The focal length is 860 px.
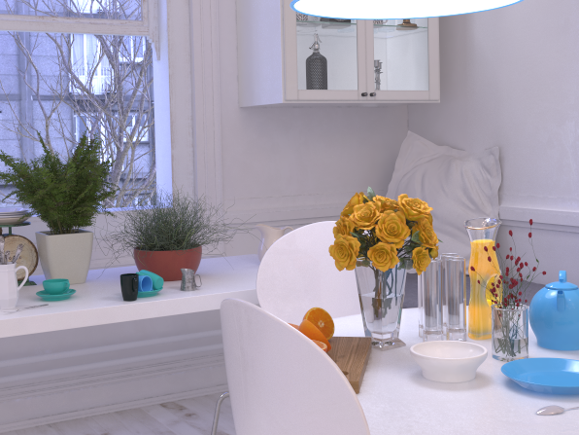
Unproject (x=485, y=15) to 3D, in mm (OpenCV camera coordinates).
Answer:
(860, -888, 3769)

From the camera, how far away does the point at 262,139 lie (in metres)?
3.87

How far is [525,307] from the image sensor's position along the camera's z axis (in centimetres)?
181

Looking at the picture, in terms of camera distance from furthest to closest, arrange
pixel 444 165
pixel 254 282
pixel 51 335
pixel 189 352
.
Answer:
pixel 444 165 → pixel 189 352 → pixel 51 335 → pixel 254 282

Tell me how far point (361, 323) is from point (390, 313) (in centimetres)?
27

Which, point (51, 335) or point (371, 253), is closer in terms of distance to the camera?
point (371, 253)

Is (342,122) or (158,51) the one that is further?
(342,122)

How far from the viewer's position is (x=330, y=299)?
8.46 feet

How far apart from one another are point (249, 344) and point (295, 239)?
1.25m

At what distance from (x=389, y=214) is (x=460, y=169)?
211cm

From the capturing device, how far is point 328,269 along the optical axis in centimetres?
258

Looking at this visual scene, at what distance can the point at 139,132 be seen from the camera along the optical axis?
482cm

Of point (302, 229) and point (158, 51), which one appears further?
point (158, 51)

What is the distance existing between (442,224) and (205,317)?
3.67 ft

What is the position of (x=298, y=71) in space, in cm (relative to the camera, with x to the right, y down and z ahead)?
(4, -59, 349)

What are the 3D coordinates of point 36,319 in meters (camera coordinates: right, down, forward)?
(-0.70, 0.28, 2.40)

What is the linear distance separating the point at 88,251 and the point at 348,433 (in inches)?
72.4

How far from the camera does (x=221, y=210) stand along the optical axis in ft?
12.4

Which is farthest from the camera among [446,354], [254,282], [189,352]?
[189,352]

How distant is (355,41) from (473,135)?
0.72m

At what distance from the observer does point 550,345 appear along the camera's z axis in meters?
1.87

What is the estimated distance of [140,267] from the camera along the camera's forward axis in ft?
9.62

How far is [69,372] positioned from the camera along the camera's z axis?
11.2 feet
